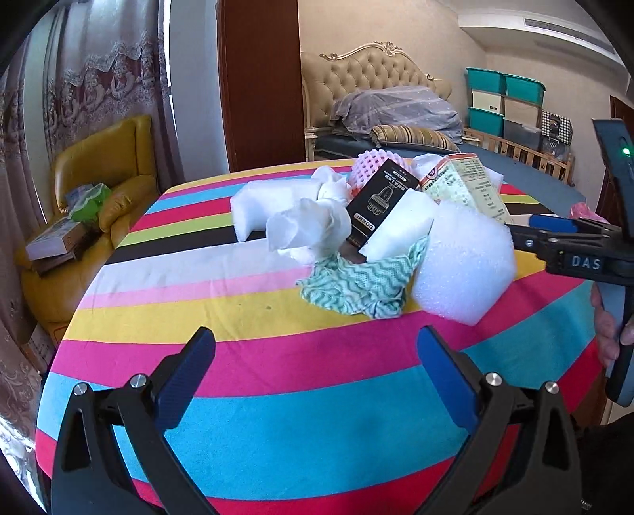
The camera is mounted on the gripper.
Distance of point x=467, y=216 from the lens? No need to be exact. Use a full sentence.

The camera is separated from point x=467, y=216 by 0.14 m.

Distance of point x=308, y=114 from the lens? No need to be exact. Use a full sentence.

The camera is separated from point x=308, y=114 by 1.75 m.

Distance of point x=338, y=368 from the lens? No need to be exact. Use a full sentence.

The camera is separated from point x=338, y=368 by 0.14 m.

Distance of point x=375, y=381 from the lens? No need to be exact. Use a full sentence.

The camera is separated from point x=375, y=381 by 0.13 m.

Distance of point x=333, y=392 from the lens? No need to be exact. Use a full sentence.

The camera is separated from point x=333, y=392 by 0.13 m.

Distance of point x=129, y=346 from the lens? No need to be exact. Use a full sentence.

The camera is separated from point x=129, y=346 by 0.15 m.

